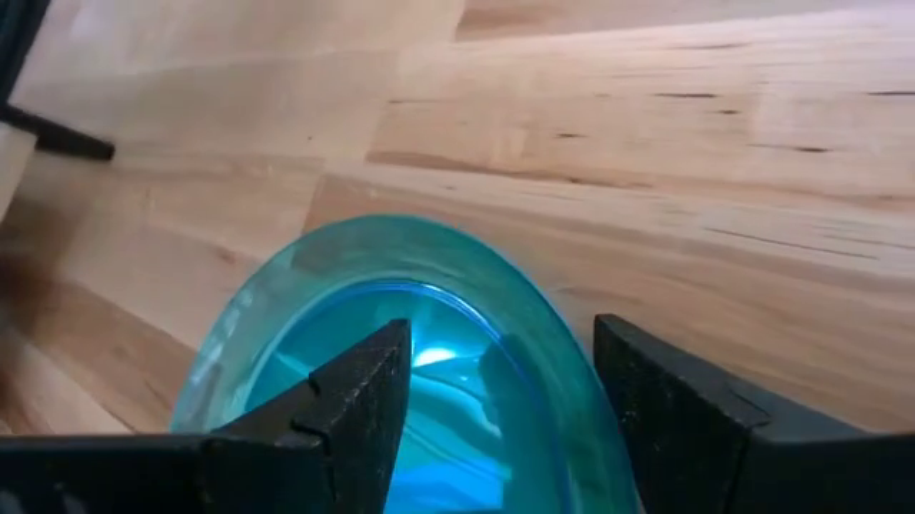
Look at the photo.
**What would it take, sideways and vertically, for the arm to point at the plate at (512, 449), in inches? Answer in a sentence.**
The move is 0.0 inches to the right and 1.0 inches down.

